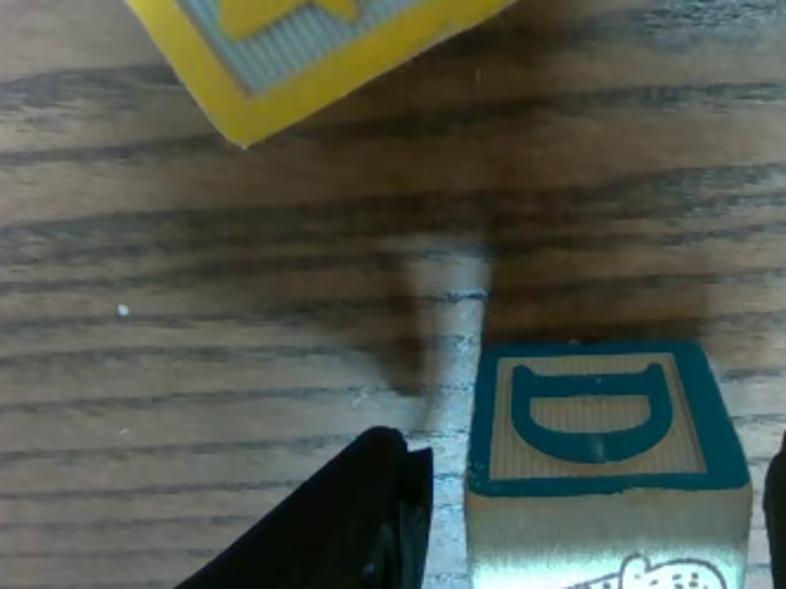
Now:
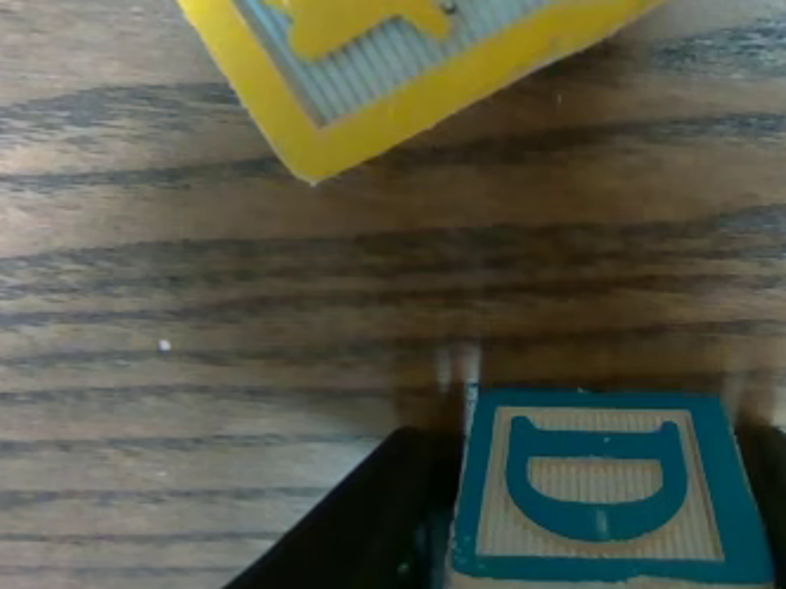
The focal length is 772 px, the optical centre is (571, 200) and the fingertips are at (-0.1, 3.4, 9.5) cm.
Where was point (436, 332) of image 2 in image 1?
[377, 292]
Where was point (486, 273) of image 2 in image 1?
[418, 236]
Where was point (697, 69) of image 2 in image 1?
[600, 47]
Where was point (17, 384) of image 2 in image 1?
out of view
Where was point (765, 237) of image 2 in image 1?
[670, 198]
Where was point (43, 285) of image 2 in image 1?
[6, 256]
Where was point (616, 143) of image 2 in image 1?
[532, 115]
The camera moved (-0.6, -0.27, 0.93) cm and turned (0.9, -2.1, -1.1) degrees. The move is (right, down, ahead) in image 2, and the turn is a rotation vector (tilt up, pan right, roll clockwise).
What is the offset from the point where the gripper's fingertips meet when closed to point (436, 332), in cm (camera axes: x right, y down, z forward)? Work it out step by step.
Same point in image 1: (377, 292)
Lens distortion: small
Corrected for the turn = (377, 292) rotated by (-0.9, 2.1, 1.1) degrees = (405, 300)
Disparity in y = 300 - 332 = -32 px
Pixels from centre = 300 - 200 = 100 px
Depth = (focal length * move down - pixels from centre * move ahead) / disparity = (772 * (-0.27) - 100 * 0.93) / (-32) = (-208.44 - 93) / (-32) = -301.44 / (-32) = 9.4 cm
Right of the camera = (x - centre x) * depth / focal length = (436 - 571) * 9.4 / 772 = -1.6 cm
Down from the camera = (y - centre y) * depth / focal length = (332 - 200) * 9.4 / 772 = 1.6 cm
From the fingertips = (right, down, depth) - fingertips = (-1.6, 1.6, 9.4) - (-0.1, 3.4, 9.5) = (-1.5, -1.8, -0.1) cm
Is that point where the fingertips would close? maybe
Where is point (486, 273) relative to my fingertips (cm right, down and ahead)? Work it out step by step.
Same point in image 1: (418, 236)
Lens distortion: small
Corrected for the turn = (418, 236) rotated by (-0.9, 2.1, 1.1) degrees = (446, 245)
Disparity in x = 446 - 486 = -40 px
Pixels from centre = 446 - 571 = -125 px
Depth = (focal length * move right - pixels from centre * move ahead) / disparity = (772 * (-0.6) - (-125) * 0.93) / (-40) = (-463.2 - (-116.25)) / (-40) = -346.95 / (-40) = 8.7 cm
Right of the camera = (x - centre x) * depth / focal length = (486 - 571) * 8.7 / 772 = -1.0 cm
Down from the camera = (y - centre y) * depth / focal length = (273 - 200) * 8.7 / 772 = 0.8 cm
From the fingertips = (right, down, depth) - fingertips = (-1.0, 0.8, 8.7) - (-0.1, 3.4, 9.5) = (-0.9, -2.6, -0.8) cm
Is that point where the fingertips would close? no
